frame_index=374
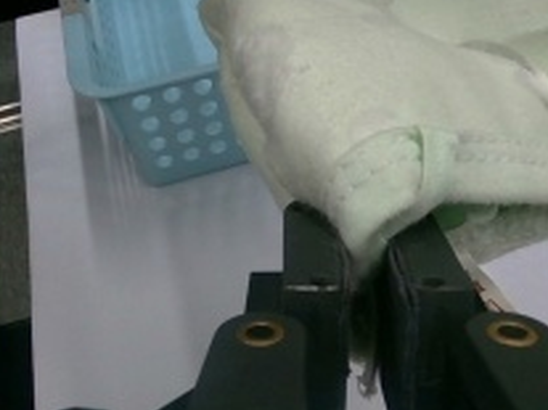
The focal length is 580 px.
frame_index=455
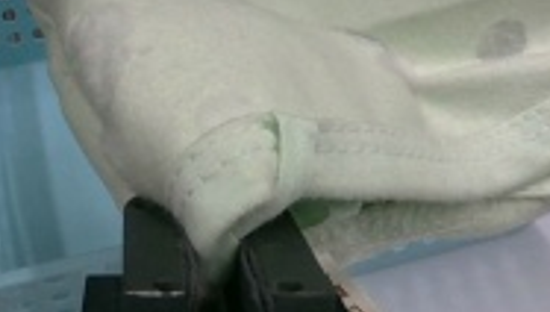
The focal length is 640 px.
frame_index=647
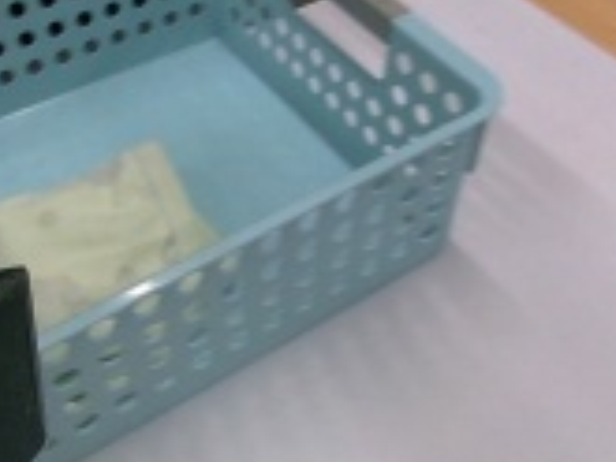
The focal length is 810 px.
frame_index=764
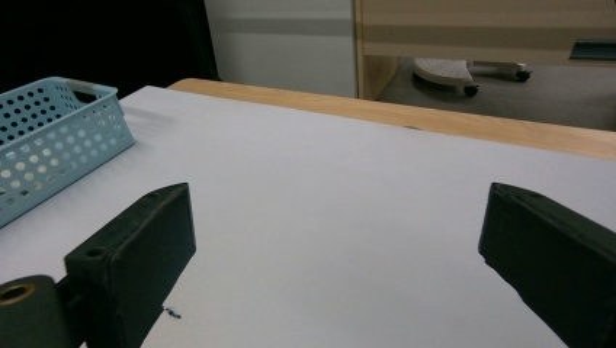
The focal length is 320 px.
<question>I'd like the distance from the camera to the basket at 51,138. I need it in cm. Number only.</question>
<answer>37.9</answer>
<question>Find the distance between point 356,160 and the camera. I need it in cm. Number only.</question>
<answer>37.3</answer>
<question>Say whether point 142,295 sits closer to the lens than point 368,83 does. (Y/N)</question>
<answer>Y</answer>
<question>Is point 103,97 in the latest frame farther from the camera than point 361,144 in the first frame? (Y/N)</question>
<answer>Y</answer>
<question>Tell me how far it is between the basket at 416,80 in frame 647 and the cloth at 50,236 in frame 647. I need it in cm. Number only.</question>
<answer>15.7</answer>
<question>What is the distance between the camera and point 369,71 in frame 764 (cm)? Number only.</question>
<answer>158.0</answer>
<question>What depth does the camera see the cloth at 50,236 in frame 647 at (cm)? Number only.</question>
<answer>32.5</answer>
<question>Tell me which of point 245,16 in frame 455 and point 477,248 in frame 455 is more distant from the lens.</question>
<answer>point 477,248 in frame 455</answer>
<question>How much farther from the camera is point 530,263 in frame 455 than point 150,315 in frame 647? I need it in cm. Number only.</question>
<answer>7.6</answer>
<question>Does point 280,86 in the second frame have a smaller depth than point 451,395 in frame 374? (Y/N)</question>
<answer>N</answer>
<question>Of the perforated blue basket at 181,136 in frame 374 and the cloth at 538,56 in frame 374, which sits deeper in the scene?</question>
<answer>perforated blue basket</answer>
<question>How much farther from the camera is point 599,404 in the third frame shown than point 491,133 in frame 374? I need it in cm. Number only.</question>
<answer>19.9</answer>
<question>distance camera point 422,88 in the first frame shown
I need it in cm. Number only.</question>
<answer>9.9</answer>
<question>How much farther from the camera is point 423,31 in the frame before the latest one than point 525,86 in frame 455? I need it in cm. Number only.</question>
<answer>19.5</answer>
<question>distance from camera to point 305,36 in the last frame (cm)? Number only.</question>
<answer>151.7</answer>
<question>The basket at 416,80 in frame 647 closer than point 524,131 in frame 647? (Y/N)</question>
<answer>Y</answer>
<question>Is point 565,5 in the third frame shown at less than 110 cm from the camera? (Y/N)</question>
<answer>Y</answer>
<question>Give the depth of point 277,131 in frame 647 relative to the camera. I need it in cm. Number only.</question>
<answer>39.7</answer>
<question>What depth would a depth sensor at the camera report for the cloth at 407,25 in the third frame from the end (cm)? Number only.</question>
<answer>12.2</answer>
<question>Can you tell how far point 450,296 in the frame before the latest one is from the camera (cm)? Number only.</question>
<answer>33.1</answer>
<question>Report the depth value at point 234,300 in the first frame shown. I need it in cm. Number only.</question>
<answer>28.4</answer>
